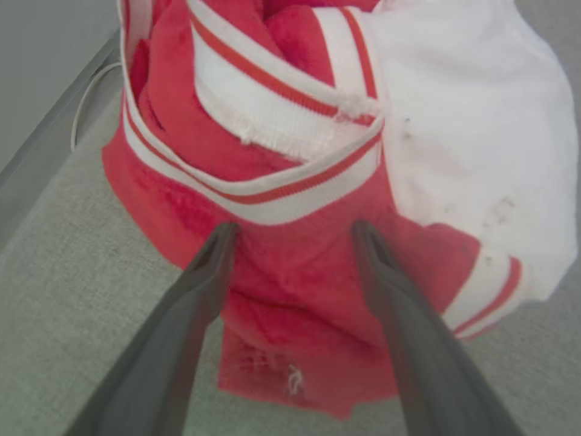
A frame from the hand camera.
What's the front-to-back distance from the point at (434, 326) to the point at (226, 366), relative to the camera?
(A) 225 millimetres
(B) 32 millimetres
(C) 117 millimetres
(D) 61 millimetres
(D) 61 millimetres
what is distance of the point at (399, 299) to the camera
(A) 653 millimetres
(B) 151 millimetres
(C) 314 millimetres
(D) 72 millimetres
(D) 72 millimetres
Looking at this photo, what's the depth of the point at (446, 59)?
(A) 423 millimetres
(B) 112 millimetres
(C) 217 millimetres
(B) 112 millimetres
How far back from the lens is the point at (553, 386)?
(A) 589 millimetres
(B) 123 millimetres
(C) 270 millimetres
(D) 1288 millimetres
(B) 123 millimetres
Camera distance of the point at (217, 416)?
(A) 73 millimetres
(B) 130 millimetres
(B) 130 millimetres
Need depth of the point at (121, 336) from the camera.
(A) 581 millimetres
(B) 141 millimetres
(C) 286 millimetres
(B) 141 millimetres
